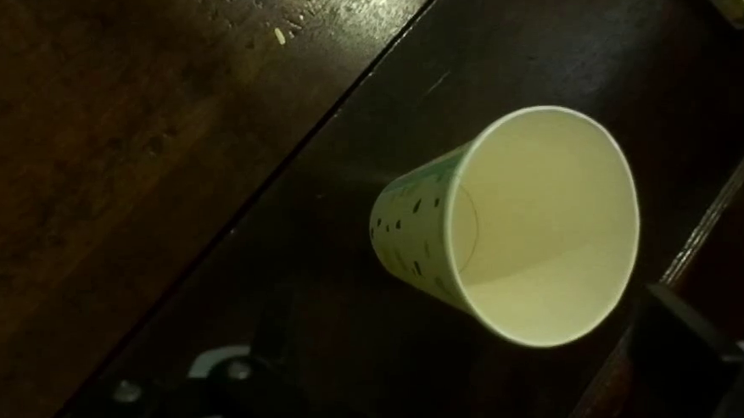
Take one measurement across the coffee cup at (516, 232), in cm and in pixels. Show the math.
Physical size ≈ 8.7 cm
Opposite edges: (464, 144), (579, 338)
Apparent size = √((579 − 464)² + (338 − 144)²) = 226 px
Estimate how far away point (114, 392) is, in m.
0.108
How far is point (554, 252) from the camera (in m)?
0.282
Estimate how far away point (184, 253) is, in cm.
29.9
